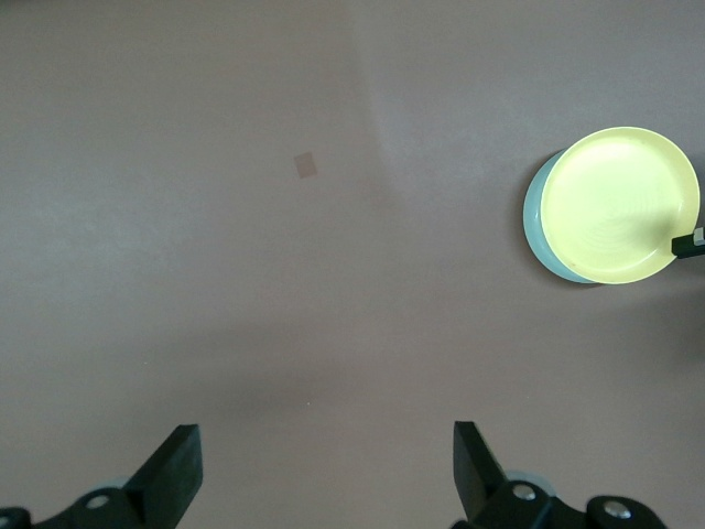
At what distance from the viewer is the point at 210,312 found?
1.866 ft

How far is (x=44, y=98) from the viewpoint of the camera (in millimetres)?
544

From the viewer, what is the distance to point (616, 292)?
0.56 metres

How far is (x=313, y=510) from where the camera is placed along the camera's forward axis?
594mm

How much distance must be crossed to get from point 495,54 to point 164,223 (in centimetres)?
47.4

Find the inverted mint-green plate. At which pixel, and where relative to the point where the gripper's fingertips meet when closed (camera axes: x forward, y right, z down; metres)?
(617, 204), offset (0.362, 0.335, -0.143)

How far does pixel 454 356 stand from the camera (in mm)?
569

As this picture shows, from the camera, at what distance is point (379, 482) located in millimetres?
589

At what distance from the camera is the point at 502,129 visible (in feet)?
1.77

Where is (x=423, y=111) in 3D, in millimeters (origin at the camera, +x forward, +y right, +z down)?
(539, 85, -199)

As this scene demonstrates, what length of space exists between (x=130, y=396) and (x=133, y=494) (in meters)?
0.55

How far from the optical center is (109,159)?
551 mm

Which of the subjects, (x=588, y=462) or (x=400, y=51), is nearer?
(x=400, y=51)

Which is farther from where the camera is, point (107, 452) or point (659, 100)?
point (107, 452)

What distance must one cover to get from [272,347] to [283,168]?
237 millimetres

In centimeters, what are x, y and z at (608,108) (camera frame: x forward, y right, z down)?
(53.5, 31.9, -20.3)

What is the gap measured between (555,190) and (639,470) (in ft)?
1.32
